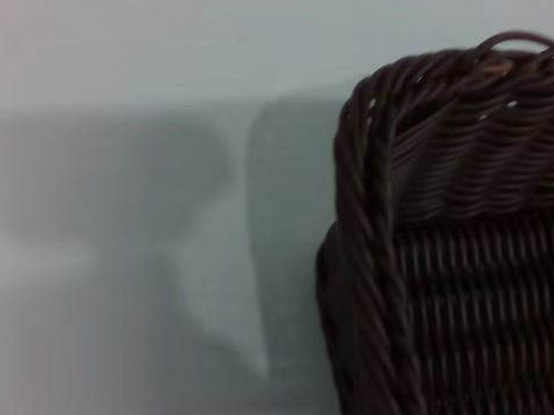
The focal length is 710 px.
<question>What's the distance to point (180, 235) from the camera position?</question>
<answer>33.2 centimetres.</answer>
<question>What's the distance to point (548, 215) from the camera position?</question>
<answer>37.3 centimetres.</answer>
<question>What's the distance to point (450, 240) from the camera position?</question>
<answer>35.5 centimetres.</answer>
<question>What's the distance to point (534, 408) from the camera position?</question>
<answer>33.6 centimetres.</answer>
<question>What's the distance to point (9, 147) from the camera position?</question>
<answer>32.9 centimetres.</answer>
